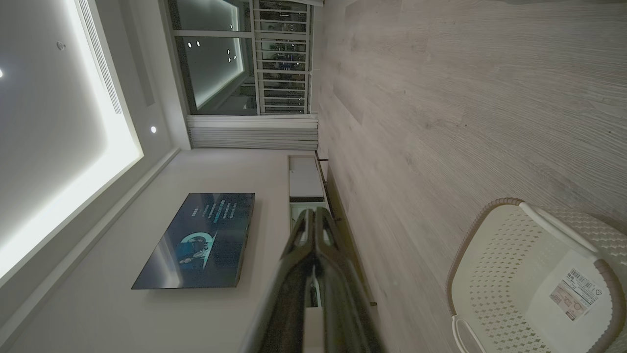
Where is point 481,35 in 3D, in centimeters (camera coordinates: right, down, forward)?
(43.1, -36.0, 60.6)

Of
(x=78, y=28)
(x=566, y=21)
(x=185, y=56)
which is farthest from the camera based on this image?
(x=185, y=56)

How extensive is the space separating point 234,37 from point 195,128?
1644 millimetres

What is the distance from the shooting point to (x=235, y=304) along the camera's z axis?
155.3 centimetres

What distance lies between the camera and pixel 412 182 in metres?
0.993

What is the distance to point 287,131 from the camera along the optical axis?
401.1 cm

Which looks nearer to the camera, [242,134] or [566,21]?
[566,21]

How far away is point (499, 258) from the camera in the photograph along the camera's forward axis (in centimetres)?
47.7

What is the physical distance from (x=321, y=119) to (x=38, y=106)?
3.154 metres

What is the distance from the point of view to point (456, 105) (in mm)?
719

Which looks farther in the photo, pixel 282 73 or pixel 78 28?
pixel 282 73

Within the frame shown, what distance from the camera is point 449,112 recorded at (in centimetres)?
75.2

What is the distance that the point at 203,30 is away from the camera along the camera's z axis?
13.187 feet

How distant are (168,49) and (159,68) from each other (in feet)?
1.079

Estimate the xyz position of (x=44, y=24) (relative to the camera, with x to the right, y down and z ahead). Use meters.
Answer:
(-2.797, -1.584, 2.360)

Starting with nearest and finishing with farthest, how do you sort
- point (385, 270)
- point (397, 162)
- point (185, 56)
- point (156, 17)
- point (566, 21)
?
point (566, 21) < point (397, 162) < point (385, 270) < point (156, 17) < point (185, 56)

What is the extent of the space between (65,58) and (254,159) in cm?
244.4

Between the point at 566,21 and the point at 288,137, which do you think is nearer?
the point at 566,21

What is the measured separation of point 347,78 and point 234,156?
2.334m

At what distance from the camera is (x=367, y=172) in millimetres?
1580

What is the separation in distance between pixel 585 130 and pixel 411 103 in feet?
2.114

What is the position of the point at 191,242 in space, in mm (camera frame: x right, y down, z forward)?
(-965, 532, 1933)

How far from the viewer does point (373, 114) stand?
56.91 inches
